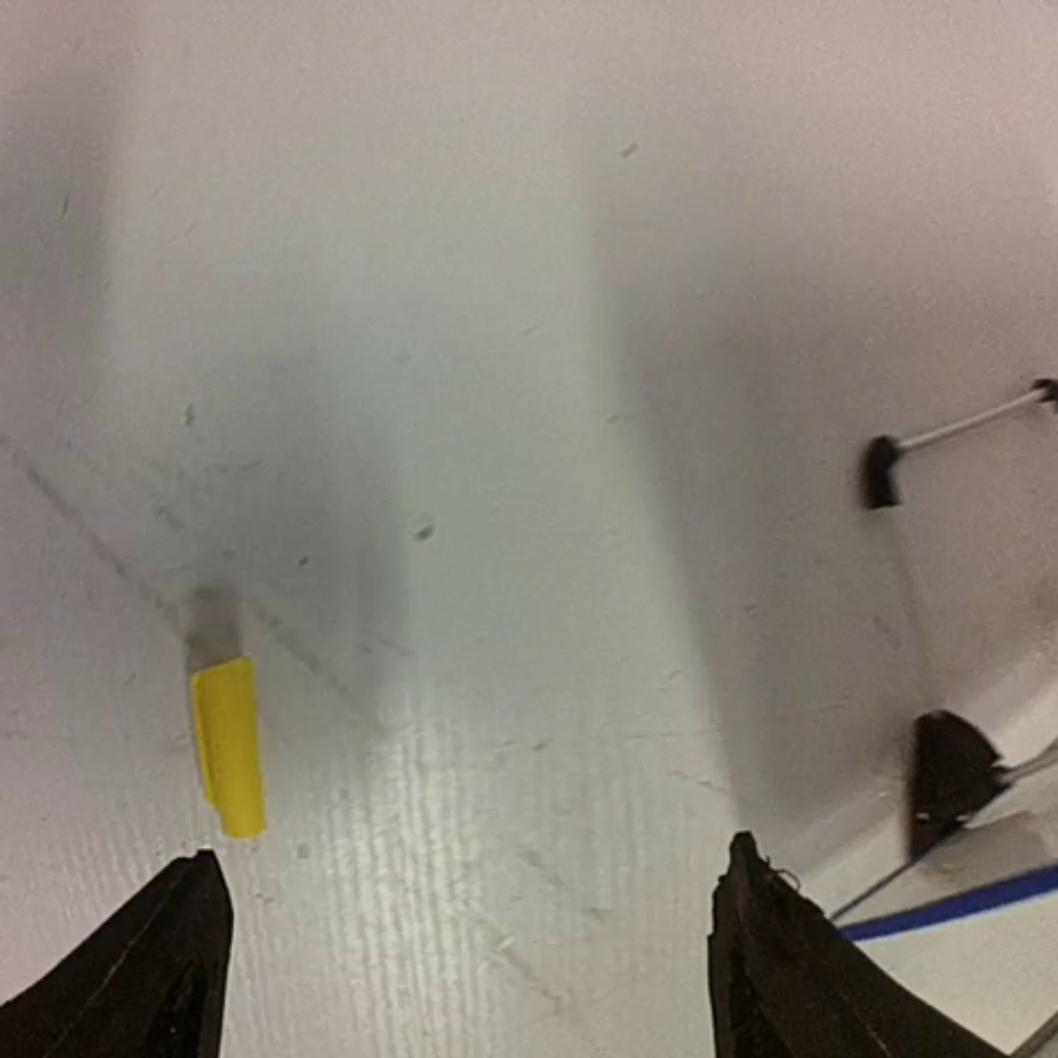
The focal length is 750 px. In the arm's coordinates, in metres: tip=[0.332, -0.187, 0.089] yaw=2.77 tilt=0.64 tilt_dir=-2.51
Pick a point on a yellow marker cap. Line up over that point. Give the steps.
Yellow marker cap: at (221, 688)
Going straight down, the gripper lands at: (343, 756)
Error right in the picture ≈ -0.030 m
Error up in the picture ≈ 0.018 m
Picture right, in the arm's axes = (cos(yaw), sin(yaw)) = (cos(2.77), sin(2.77)) = (-0.932, 0.363)
Picture up, in the arm's axes = (-sin(yaw), cos(yaw)) = (-0.363, -0.932)
Move = error right × picture right + error up × picture up = -0.030 × (-0.932, 0.363) + 0.018 × (-0.363, -0.932) = (0.021, -0.028) m
Goal = tip + move = (0.332, -0.187) + (0.021, -0.028) = (0.353, -0.215) m
Distance to move = √(0.021² + (-0.028)²) = 0.035 m
Lined up already (within 0.02 m)? 0.035 ≥ 0.02, so no
